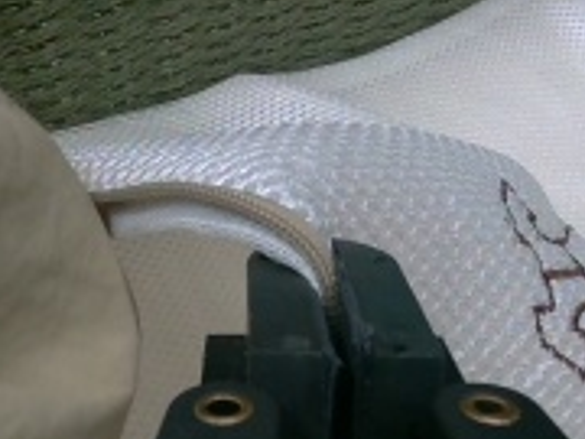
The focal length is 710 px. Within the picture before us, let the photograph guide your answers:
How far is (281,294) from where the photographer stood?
9.5 centimetres

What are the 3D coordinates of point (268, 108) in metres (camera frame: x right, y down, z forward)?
(-0.012, -0.049, 0.321)

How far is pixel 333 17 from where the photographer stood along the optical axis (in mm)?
330

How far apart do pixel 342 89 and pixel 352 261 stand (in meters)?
0.252

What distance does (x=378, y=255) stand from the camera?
4.41 inches

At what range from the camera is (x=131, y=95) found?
29.0 centimetres

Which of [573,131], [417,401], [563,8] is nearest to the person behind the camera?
[417,401]

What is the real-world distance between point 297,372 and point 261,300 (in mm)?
15

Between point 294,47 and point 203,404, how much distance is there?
0.275 meters

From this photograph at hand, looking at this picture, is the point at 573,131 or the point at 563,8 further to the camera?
the point at 563,8

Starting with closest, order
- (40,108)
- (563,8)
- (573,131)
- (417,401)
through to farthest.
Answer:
(417,401) < (40,108) < (573,131) < (563,8)

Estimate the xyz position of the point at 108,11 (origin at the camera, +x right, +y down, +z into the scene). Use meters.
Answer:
(-0.066, -0.074, 0.254)

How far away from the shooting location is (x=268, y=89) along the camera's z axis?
325mm

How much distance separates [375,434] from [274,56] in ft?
0.874

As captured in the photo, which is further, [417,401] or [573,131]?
[573,131]

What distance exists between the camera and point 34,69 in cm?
25.1

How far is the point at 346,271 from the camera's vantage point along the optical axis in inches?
3.96

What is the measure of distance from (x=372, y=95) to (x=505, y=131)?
0.213 feet

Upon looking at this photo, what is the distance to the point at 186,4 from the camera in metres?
0.273

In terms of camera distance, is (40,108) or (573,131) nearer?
(40,108)

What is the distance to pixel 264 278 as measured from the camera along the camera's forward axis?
0.102m

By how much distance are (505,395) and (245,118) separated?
0.253 m

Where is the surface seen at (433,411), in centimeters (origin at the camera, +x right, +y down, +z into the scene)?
(1.4, 1.9, 7.1)
